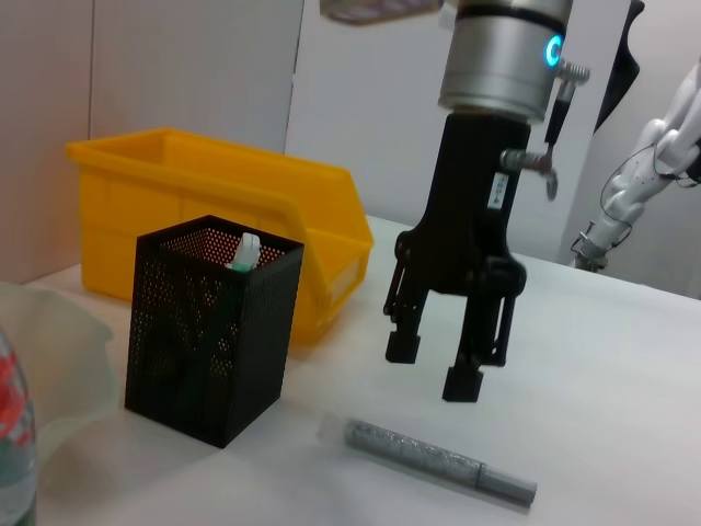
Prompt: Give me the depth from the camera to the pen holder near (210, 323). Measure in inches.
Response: 14.3 in.

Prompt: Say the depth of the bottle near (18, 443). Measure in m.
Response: 0.207 m.

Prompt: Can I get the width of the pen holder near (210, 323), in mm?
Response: 97 mm.

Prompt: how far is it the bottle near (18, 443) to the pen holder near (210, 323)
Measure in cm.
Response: 16.2 cm.

